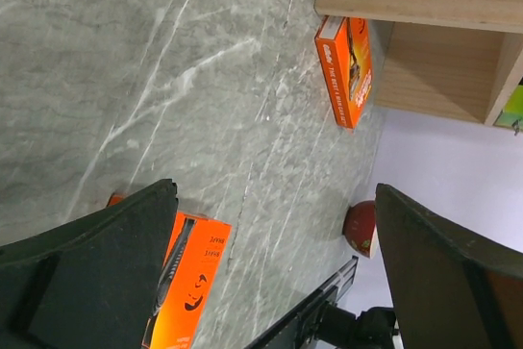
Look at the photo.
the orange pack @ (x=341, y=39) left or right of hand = right
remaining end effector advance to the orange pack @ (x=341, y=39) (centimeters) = 27.7
